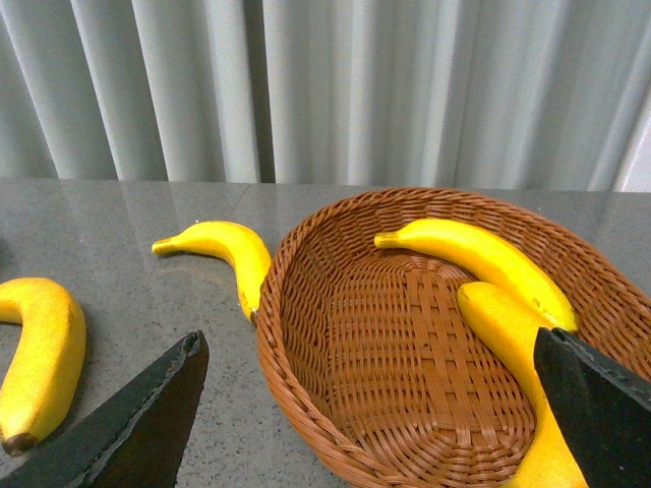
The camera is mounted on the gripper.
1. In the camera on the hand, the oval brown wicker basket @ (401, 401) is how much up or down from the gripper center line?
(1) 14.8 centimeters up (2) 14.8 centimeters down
2
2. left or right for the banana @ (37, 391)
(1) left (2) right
1
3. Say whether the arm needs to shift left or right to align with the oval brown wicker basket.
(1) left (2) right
2
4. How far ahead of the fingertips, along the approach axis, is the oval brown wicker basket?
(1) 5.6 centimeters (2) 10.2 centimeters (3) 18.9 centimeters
2
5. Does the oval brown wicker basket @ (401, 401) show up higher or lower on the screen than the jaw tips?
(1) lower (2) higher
1
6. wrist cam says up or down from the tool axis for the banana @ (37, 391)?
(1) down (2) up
1
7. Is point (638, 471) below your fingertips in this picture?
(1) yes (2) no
1
